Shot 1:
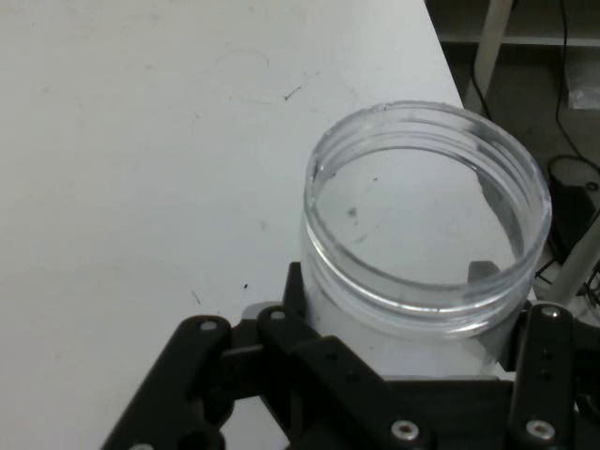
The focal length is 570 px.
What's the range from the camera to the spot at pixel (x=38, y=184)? About 40.4 centimeters.
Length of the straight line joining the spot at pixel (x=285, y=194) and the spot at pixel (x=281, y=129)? Looks like 7.1 centimeters.
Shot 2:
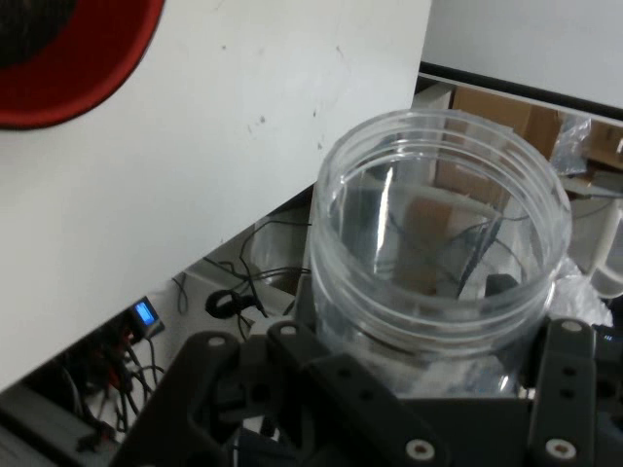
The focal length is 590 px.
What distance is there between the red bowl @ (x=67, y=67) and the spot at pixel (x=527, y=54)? Approximately 92.9 centimeters.
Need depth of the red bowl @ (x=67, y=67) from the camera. It's roughly 28.5 centimeters from the lens.
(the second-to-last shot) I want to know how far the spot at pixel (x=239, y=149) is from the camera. Roughly 43.2 centimeters from the viewpoint.
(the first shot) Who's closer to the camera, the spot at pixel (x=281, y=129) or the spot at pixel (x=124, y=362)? It's the spot at pixel (x=124, y=362).
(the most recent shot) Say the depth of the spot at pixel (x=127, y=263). Maybe 43.3 centimeters.
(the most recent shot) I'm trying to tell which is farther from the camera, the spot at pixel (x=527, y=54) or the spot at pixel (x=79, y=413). I'd go with the spot at pixel (x=527, y=54).
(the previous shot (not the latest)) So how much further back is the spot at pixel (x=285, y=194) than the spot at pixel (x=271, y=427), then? That's about 10.6 centimeters.
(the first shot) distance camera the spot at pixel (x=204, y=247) About 37.0 centimeters.
